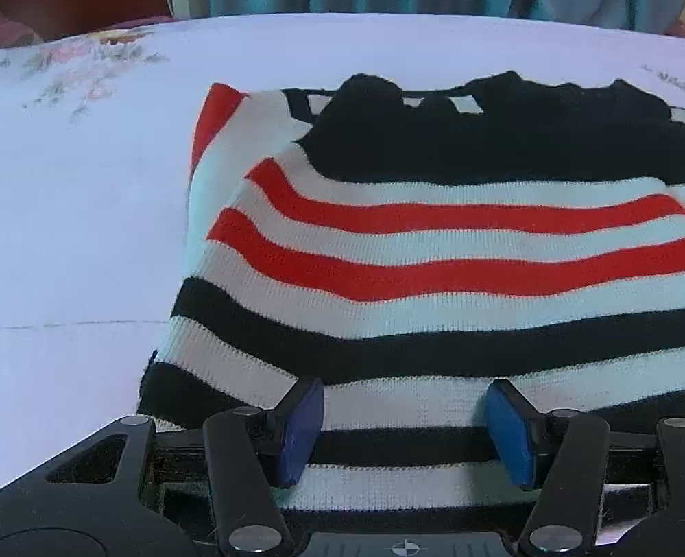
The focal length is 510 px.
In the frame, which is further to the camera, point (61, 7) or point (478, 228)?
point (61, 7)

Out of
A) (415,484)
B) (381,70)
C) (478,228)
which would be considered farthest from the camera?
(381,70)

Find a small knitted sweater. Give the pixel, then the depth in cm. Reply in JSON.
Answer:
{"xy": [509, 260], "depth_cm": 19.0}

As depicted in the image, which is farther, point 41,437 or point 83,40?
point 83,40

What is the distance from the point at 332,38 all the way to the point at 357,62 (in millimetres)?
68

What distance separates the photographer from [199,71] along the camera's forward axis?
37.3 cm

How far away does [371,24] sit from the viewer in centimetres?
44.7

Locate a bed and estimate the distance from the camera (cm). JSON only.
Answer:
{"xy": [29, 219], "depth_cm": 24.7}

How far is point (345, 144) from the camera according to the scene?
246 mm

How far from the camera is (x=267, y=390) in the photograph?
5.93 inches

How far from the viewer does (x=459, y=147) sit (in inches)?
9.99

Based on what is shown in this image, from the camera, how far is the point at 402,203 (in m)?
0.219

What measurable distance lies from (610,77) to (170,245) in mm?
364

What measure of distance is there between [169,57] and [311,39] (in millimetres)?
126

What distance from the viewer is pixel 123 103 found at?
1.116ft

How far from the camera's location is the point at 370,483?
0.418ft

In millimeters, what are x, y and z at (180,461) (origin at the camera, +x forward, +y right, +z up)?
(92, -32, -35)

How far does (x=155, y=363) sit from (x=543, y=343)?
0.402ft

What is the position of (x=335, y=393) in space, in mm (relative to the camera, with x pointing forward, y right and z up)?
(153, -2, -35)
